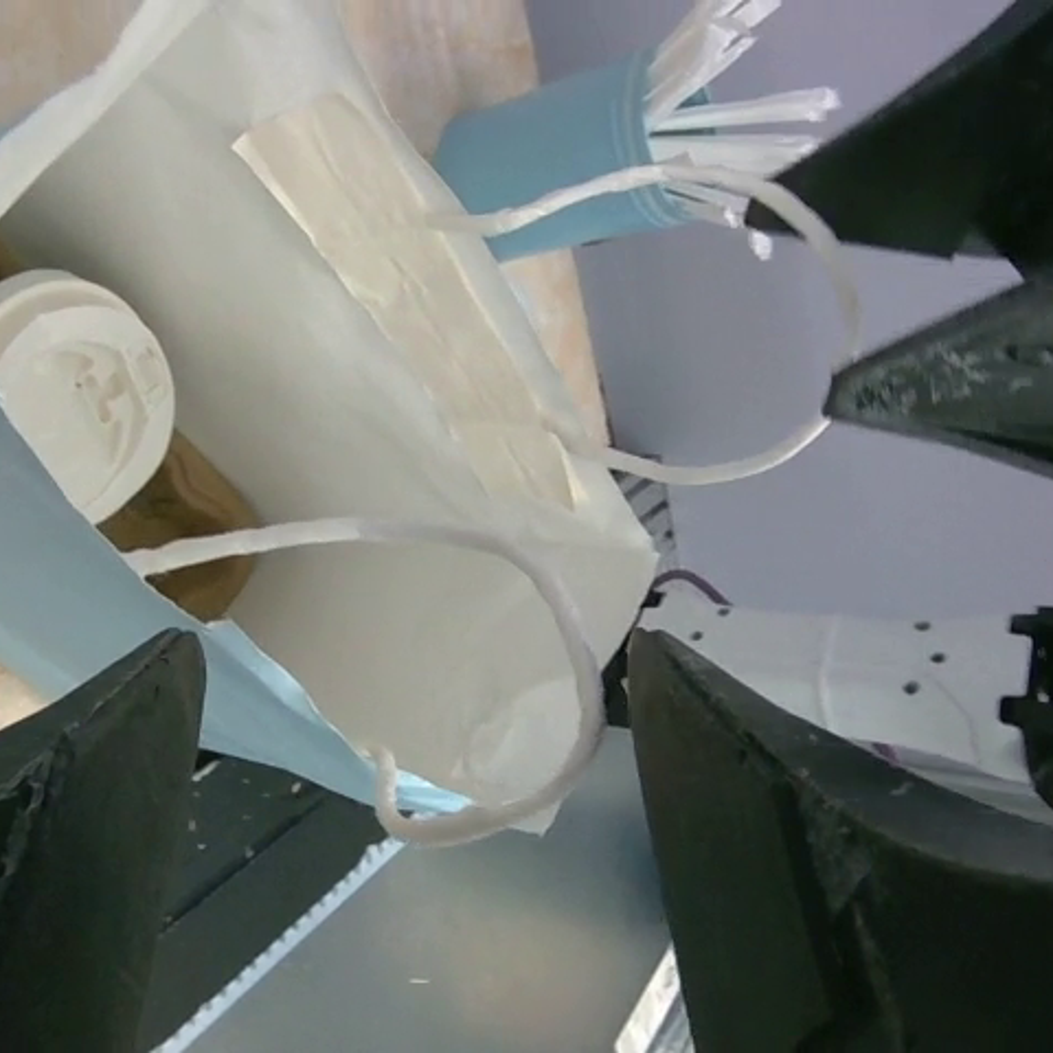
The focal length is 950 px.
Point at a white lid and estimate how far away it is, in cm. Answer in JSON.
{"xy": [51, 334], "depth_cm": 29.5}
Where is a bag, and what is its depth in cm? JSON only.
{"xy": [374, 404], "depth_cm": 32.2}
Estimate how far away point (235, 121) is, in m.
0.25
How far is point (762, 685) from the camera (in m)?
0.49
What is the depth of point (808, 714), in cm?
47.1
